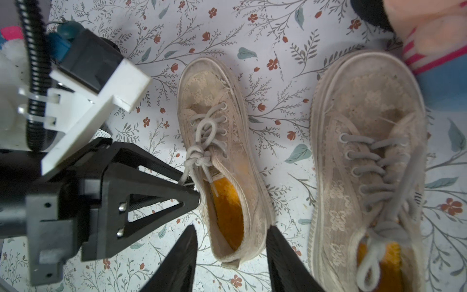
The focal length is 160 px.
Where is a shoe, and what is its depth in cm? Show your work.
Pixel: (227, 153)
Endpoints: (190, 63), (243, 261)
Apparent size = √((243 − 190)² + (261 − 63)²) = 205 px
Real size ≈ 22.6 cm
Depth = focal length × real size ÷ apparent size = 160 × 22.6 ÷ 205 = 17.6 cm
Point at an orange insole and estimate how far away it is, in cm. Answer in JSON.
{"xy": [227, 205], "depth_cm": 19.8}
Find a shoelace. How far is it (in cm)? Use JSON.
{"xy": [388, 231], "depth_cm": 10.8}
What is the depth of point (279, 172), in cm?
22.0
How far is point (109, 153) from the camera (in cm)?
12.2
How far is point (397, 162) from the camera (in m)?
0.131
